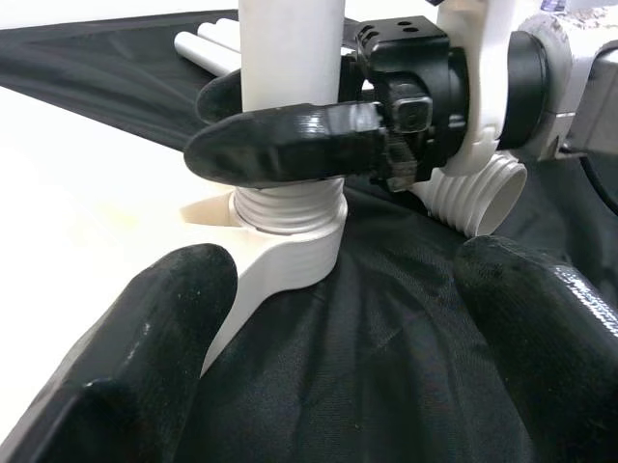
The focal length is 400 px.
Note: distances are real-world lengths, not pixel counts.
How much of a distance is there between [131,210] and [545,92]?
0.535ft

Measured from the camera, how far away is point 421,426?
12.5 centimetres

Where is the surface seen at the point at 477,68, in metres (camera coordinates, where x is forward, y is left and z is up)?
(0.119, -0.050, 0.049)

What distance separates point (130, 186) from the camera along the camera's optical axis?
0.584ft

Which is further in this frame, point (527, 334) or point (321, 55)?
point (321, 55)

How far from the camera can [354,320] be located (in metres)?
0.155

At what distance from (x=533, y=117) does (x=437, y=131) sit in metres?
0.043

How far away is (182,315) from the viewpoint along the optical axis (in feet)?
0.231

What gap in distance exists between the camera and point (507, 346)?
7.5 cm

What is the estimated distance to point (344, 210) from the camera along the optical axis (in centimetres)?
16.1

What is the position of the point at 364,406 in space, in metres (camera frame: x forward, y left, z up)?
(0.128, -0.017, -0.058)

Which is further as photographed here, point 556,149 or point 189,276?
point 556,149

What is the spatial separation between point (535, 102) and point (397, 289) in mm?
87

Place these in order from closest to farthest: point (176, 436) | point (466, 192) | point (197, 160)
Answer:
point (176, 436) < point (197, 160) < point (466, 192)

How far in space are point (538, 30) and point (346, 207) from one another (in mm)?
93

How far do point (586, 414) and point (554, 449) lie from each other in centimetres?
1.1

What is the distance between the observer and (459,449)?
122 mm

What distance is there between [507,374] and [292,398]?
0.074 metres

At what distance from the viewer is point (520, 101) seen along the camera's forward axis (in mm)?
135

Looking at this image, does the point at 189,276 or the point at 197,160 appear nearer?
the point at 189,276

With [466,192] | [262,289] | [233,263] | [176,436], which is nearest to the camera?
[176,436]

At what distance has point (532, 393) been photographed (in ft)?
0.223

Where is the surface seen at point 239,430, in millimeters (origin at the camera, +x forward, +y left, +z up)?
(119, 23, -62)
